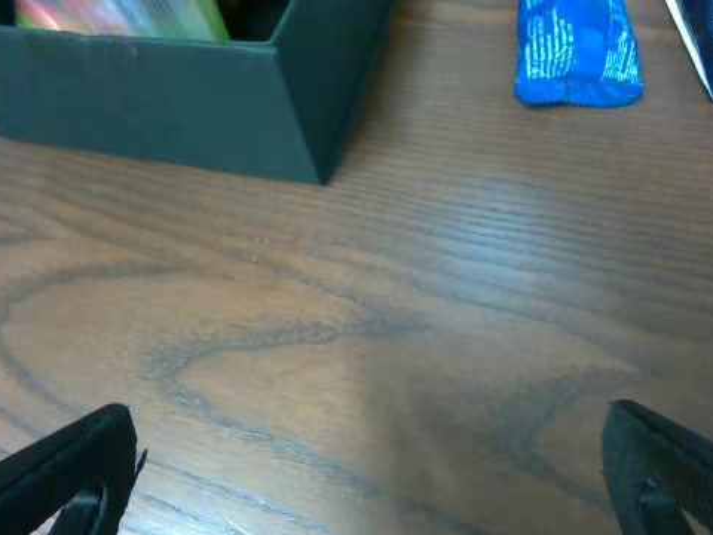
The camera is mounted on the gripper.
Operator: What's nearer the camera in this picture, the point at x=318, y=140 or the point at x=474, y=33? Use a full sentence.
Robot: Of the two, the point at x=318, y=140 and the point at x=474, y=33, the one nearest the camera is the point at x=318, y=140.
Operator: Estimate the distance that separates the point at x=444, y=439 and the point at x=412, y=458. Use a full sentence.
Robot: The segment joining the point at x=444, y=439 and the point at x=412, y=458 has a length of 0.014 meters.
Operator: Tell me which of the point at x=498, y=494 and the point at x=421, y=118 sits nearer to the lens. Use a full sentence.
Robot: Measured from the camera, the closer of the point at x=498, y=494 and the point at x=421, y=118 is the point at x=498, y=494.
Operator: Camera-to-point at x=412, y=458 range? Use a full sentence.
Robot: The camera is separated from the point at x=412, y=458 by 0.172 meters.
